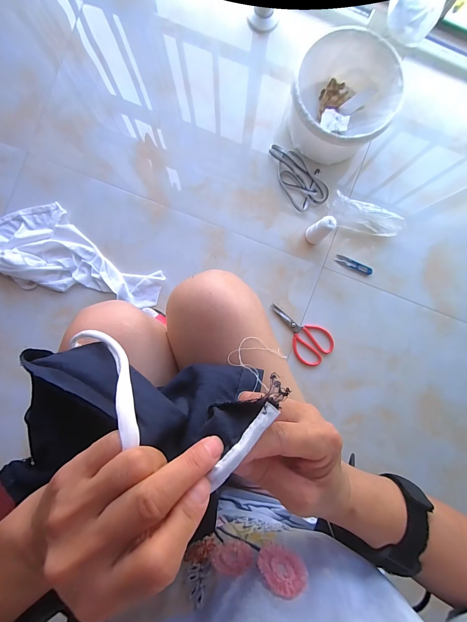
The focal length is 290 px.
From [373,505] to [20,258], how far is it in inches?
31.84

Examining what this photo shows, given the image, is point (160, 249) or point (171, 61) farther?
point (171, 61)

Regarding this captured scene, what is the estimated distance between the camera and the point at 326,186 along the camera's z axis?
0.721 m

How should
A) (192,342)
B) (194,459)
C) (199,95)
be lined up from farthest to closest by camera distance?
1. (199,95)
2. (192,342)
3. (194,459)

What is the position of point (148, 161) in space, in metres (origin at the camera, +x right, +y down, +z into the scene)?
(-0.205, -0.363, 0.702)

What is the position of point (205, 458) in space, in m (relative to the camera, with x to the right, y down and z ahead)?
(-0.016, 0.081, 0.158)

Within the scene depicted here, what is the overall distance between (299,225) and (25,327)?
73.4cm

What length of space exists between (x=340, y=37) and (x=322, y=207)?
0.334m

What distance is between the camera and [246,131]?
1118 millimetres

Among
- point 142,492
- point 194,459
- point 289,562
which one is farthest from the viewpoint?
point 289,562

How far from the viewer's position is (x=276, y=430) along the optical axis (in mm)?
182

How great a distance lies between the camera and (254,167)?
72.4 centimetres

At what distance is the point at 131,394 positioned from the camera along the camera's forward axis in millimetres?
181

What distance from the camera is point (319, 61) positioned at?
2.047 ft

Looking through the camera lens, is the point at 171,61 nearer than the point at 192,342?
No

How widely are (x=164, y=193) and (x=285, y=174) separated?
0.303 m

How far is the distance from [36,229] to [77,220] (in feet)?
0.334

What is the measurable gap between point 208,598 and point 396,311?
717 mm

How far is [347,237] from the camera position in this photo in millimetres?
735

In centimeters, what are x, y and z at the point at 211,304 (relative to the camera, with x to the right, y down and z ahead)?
(-2.3, -0.7, 30.9)

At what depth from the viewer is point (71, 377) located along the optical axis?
0.715ft

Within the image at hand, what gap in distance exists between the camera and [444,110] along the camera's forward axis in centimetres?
79.0

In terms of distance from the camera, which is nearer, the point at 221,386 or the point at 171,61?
the point at 221,386
